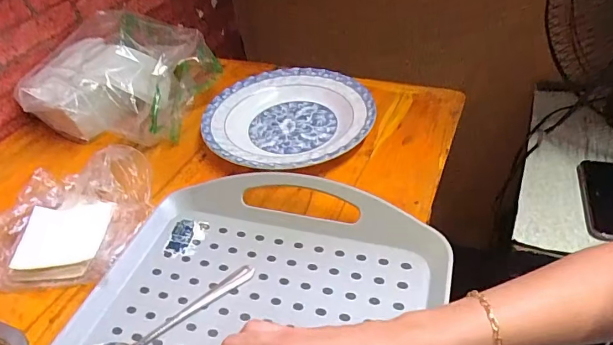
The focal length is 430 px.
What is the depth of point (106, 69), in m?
0.559
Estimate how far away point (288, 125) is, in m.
0.556
